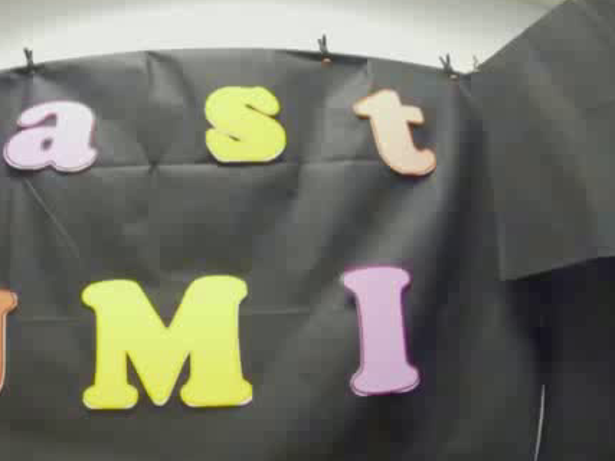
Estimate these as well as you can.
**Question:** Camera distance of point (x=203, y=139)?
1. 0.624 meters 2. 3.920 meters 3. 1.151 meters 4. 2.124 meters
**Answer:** 3

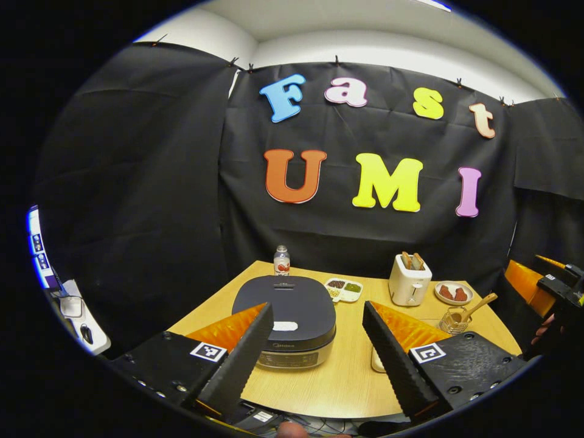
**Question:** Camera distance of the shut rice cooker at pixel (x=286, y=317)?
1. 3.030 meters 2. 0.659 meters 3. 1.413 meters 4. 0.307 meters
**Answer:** 4

